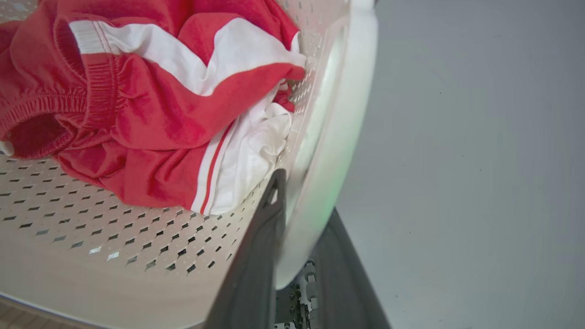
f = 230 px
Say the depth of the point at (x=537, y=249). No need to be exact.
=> The estimated depth of the point at (x=537, y=249) from the camera is 42 centimetres.
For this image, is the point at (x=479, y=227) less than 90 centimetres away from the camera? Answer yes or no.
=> yes
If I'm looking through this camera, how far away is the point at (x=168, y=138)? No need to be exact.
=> The estimated depth of the point at (x=168, y=138) from the camera is 17 centimetres.
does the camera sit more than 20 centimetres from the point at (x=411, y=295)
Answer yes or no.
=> yes
